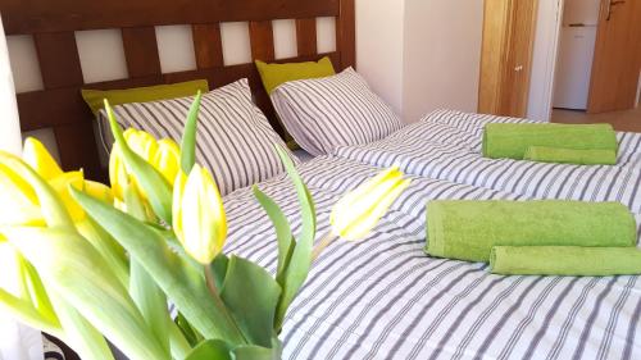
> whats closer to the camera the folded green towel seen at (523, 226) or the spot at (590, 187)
the folded green towel seen at (523, 226)
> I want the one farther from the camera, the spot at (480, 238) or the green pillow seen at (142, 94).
the green pillow seen at (142, 94)
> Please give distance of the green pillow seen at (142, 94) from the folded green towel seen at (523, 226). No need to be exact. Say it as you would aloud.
one hundred ten centimetres
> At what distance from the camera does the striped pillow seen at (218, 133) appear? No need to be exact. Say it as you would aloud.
one hundred seventy-eight centimetres
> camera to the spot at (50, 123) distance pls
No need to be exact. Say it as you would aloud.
one hundred sixty-eight centimetres
